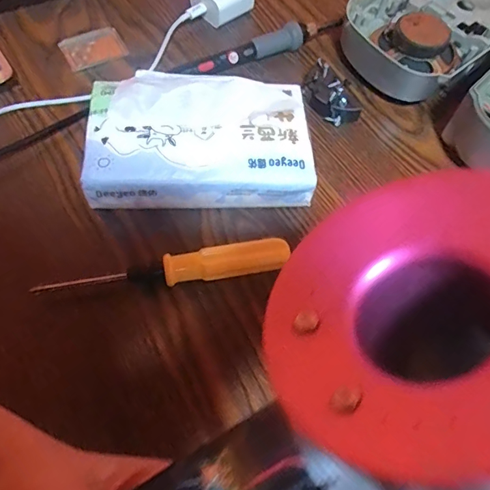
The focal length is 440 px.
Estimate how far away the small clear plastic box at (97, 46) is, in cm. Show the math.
Edge pixels: (65, 57), (121, 39)
True size: about 5.1 cm
Size in the image = sqrt((121 - 65)^2 + (57 - 39)^2) = 59 px
Depth = focal length * true size / size in the image = 440 * 5.1 / 59 = 38.0 cm
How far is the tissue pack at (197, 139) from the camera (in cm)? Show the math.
Edge pixels: (85, 139), (310, 139)
True size: about 15.7 cm
Size in the image = 310 - 85 = 225 px
Depth = focal length * true size / size in the image = 440 * 15.7 / 225 = 30.7 cm
